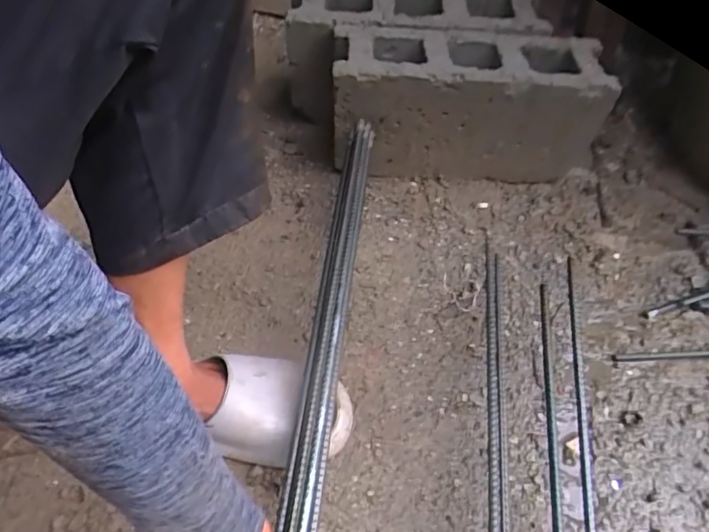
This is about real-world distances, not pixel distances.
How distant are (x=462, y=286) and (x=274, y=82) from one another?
18.89 inches

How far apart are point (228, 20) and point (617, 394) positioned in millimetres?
596

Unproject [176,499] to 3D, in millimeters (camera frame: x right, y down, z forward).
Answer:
(-112, 147, 330)

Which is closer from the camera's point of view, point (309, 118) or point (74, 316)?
point (74, 316)

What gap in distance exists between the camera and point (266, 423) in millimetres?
550

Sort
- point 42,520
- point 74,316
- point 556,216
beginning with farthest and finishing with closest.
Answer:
point 556,216
point 42,520
point 74,316

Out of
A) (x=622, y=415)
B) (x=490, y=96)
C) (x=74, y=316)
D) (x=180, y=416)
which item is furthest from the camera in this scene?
(x=490, y=96)

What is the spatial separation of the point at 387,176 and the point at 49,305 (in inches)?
24.99

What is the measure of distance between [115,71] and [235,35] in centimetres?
8.9

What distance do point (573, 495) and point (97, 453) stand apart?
49.7cm

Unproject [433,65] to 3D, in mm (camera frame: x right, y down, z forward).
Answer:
(102, -259, 674)

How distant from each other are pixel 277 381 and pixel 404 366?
0.17m

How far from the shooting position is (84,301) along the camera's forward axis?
0.27m

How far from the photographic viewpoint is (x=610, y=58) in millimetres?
821

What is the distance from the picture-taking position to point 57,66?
29.8 cm

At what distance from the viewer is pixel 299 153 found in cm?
85.7

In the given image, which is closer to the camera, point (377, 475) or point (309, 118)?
point (377, 475)

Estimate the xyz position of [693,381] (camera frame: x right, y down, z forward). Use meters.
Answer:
(0.418, 0.143, 0.644)

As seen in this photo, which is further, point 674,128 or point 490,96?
point 674,128

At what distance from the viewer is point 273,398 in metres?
0.57

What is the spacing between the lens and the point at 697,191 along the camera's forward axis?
81.5 cm

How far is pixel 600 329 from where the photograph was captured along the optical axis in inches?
27.15

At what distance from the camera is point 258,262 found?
74.6 centimetres
